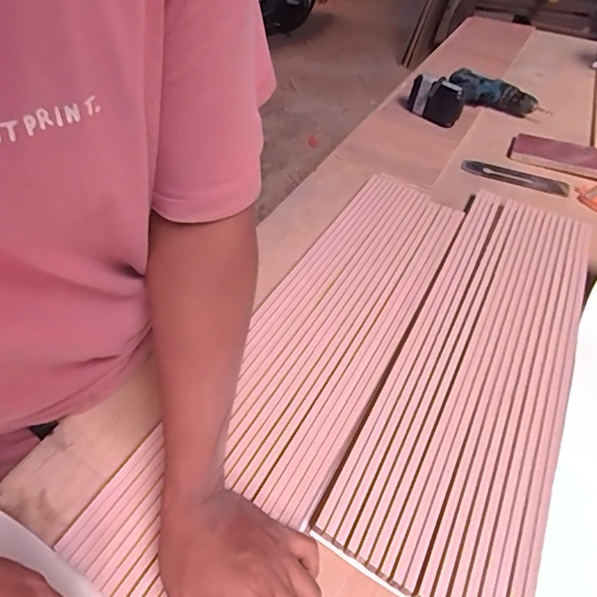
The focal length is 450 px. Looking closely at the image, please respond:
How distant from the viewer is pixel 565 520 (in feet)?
1.785

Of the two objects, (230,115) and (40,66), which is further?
(230,115)

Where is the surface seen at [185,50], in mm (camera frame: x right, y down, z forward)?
(-57, -124, 219)

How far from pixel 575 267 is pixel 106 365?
2.111ft

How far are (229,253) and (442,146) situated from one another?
72.2 cm

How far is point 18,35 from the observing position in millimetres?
153

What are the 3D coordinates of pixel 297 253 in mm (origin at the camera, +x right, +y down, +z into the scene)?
(-4, -68, 671)

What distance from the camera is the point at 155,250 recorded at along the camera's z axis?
32.7 cm

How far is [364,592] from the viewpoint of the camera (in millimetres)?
396

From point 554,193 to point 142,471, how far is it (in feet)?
2.586

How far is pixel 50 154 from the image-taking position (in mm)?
190

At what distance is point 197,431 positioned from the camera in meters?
0.347

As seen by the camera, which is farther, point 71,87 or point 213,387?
point 213,387

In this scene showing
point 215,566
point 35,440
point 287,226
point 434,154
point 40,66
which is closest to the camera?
point 40,66

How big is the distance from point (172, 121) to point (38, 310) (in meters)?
0.144

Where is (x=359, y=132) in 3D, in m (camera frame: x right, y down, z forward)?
(0.117, -0.324, 0.876)

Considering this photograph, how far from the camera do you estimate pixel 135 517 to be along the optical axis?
15.85 inches

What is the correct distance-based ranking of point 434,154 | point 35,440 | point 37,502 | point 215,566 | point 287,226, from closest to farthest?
point 215,566
point 37,502
point 35,440
point 287,226
point 434,154

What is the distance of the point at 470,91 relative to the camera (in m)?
0.995

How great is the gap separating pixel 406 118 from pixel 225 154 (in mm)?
766

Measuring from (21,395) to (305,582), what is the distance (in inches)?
9.99

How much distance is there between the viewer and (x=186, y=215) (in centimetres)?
30.2

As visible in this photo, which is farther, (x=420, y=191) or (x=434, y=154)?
(x=434, y=154)
